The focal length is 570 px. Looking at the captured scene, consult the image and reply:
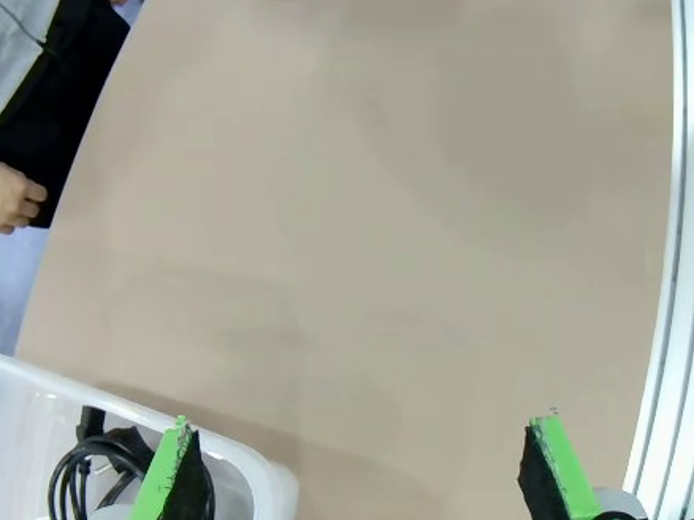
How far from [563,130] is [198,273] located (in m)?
0.345

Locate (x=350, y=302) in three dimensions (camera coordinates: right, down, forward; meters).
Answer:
(0.003, 0.034, 0.466)

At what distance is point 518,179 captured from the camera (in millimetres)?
456

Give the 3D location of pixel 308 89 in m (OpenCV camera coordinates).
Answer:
(-0.038, -0.163, 0.533)

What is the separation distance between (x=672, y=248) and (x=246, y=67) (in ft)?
1.589

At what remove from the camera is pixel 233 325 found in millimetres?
488

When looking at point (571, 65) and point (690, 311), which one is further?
point (690, 311)

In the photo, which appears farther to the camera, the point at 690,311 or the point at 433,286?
the point at 690,311

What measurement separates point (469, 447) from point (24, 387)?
412 millimetres

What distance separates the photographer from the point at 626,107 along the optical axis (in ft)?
1.469

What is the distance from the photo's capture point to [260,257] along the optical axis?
49.8 centimetres

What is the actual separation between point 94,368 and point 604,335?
1.505 feet

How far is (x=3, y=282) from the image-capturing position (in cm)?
177.3

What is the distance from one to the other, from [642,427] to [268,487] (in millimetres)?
384

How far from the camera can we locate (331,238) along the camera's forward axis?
0.485 m

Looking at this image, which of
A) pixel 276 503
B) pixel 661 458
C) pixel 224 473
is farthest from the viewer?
pixel 661 458

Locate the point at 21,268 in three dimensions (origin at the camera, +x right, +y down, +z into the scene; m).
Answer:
(-1.123, 0.019, 1.762)

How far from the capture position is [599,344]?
0.405m

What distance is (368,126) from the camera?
0.505 meters

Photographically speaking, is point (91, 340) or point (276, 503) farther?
point (91, 340)

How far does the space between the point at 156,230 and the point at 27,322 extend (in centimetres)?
18.6

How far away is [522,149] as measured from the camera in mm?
462

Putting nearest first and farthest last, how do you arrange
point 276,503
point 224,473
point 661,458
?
1. point 276,503
2. point 224,473
3. point 661,458
